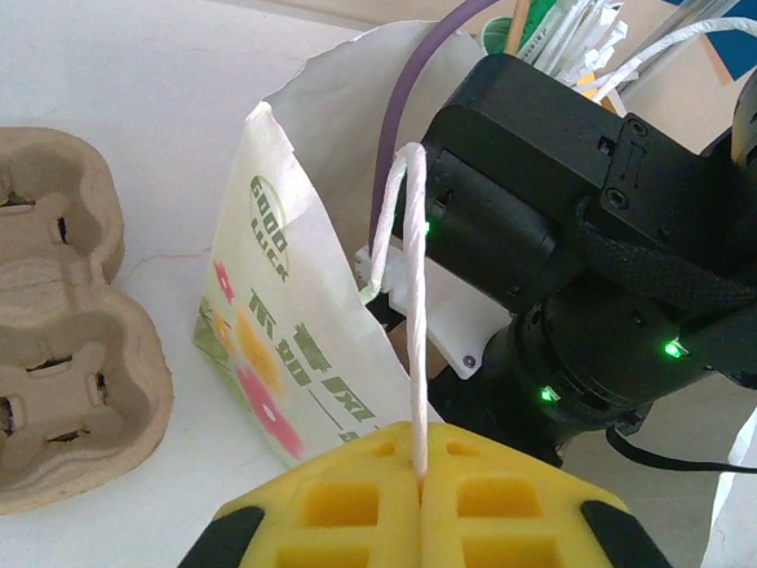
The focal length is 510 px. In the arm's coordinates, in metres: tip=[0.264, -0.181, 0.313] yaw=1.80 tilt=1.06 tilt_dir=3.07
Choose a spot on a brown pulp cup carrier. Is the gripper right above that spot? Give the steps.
Brown pulp cup carrier: pixel (84, 375)
Where the gripper would land: (206, 529)
Error right in the image ~ -0.088 m
Error up in the image ~ 0.077 m
Image right, in the arm's axes = (cos(yaw), sin(yaw)) = (cos(1.80), sin(1.80)) = (-0.227, 0.974)
Image up, in the arm's axes = (-sin(yaw), cos(yaw)) = (-0.974, -0.227)
Move = error right * image right + error up * image up = -0.088 * (-0.227, 0.974) + 0.077 * (-0.974, -0.227) = (-0.055, -0.103) m
New position = tip + move = (0.264, -0.181) + (-0.055, -0.103) = (0.209, -0.284) m
Distance to move = sqrt((-0.055)**2 + (-0.103)**2) = 0.117 m
Lined up (within 0.02 m)? 0.117 >= 0.02, so no
